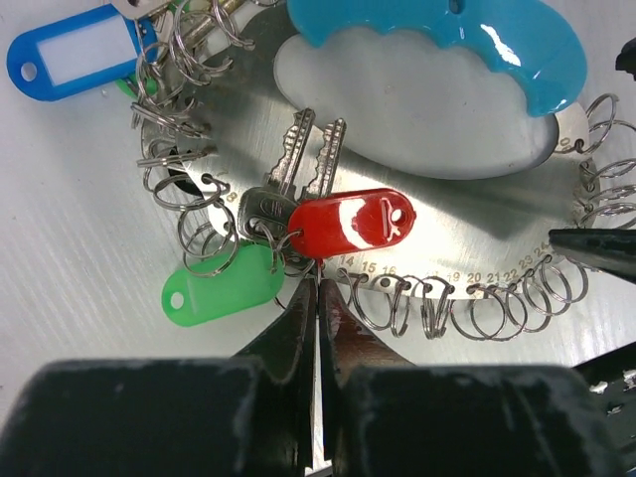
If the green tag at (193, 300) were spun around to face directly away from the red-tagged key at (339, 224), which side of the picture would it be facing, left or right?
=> left
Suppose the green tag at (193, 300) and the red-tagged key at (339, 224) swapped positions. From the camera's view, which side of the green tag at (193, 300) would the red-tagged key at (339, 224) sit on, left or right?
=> left
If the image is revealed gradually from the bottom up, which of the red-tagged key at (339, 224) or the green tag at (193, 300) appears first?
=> the green tag
